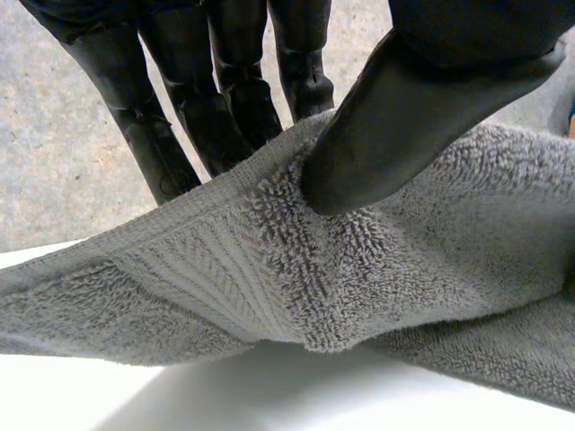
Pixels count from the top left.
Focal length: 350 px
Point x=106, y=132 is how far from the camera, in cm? 56.0 centimetres
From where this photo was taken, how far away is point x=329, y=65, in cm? 72.1 centimetres
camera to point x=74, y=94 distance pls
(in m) 0.530 metres
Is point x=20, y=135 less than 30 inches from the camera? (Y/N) Y
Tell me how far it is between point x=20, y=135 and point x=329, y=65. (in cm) 55.4 centimetres
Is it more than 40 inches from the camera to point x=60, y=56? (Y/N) N
